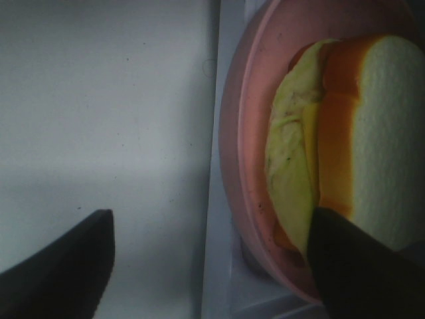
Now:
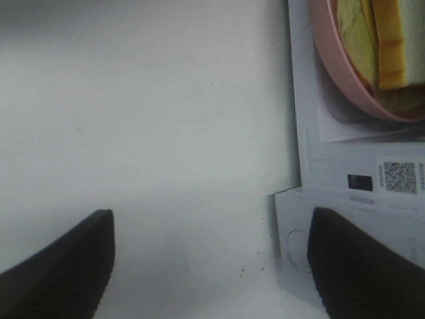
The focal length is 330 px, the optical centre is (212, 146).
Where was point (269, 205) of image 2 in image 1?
out of view
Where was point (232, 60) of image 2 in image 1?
[124, 172]
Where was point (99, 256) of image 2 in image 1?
on the gripper
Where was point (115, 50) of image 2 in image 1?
out of view
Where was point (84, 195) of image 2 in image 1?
out of view
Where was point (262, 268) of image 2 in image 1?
out of view
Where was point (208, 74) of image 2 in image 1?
[80, 194]
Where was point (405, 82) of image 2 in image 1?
hidden
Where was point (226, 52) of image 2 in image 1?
[117, 162]
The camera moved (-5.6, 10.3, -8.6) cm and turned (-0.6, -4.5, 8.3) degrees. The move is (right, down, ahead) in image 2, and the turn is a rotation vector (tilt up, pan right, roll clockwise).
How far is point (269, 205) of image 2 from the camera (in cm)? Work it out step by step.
In image 1: out of view, so can't triangulate
Estimated depth ≈ 33.1 cm
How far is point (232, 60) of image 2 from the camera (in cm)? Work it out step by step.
In image 1: (124, 172)
Lens distortion: small
With the camera's turn undone = (124, 172) rotated by (0.6, 4.5, -8.3) degrees = (156, 178)
Parallax in y = 178 - 60 = 118 px
Pixels from centre = 178 - 146 = 32 px
Depth = (focal length * move down - pixels from centre * move ahead) / parallax = (330 * 10.3 - 32 * (-8.6)) / 118 = (3399 - (-275.2)) / 118 = 3674.2 / 118 = 31.1 cm
